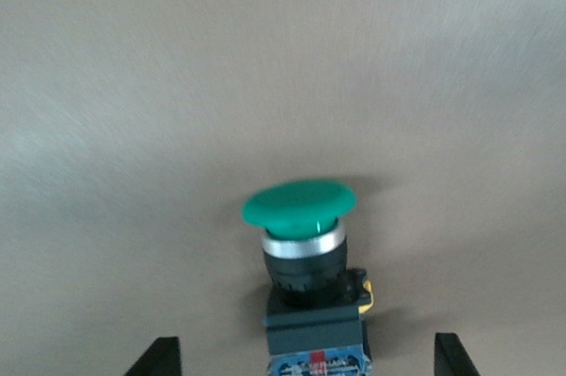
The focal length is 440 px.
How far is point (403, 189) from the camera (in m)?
0.168
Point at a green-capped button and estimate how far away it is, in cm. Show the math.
Location: (294, 209)
Opposite edges: (242, 209), (351, 209)
Span in the image = 351 - 242 = 109 px
Real span ~ 3.7 cm
Distance = focal length * real span / span in the image = 440 * 3.7 / 109 = 14.9 cm
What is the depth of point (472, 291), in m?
0.176
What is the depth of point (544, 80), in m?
0.161
